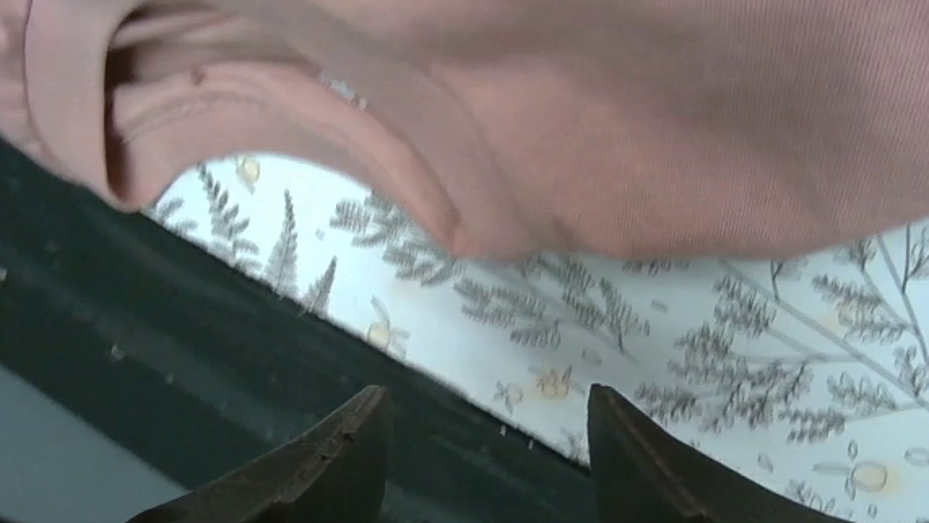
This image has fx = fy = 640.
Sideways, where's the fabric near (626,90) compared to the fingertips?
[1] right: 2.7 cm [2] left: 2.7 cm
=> 1
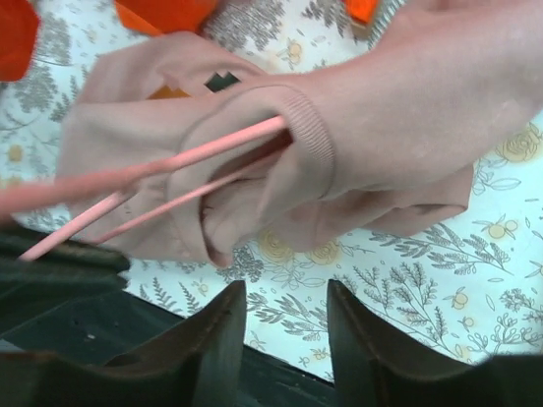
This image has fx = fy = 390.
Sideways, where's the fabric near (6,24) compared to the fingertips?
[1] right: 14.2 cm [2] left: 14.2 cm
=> 2
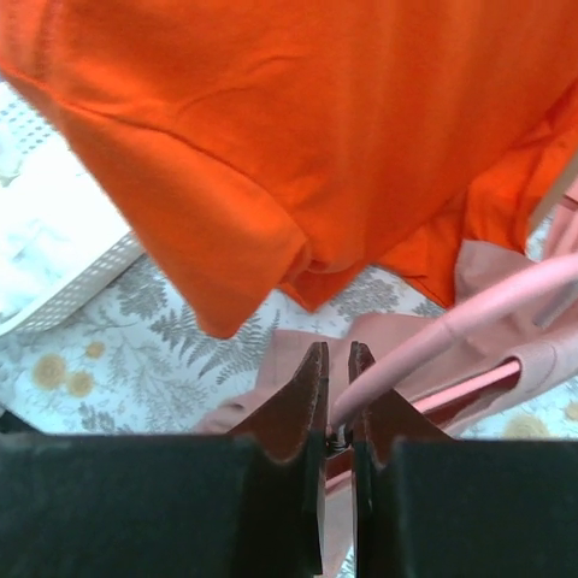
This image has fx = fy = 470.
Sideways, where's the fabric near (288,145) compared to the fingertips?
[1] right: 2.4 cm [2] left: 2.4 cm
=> 2
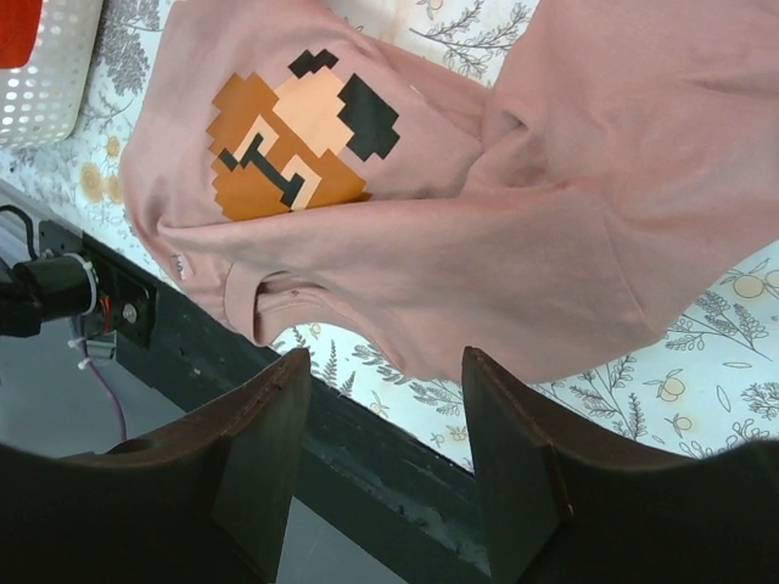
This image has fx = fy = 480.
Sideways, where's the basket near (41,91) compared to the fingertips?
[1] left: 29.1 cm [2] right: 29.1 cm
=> 1
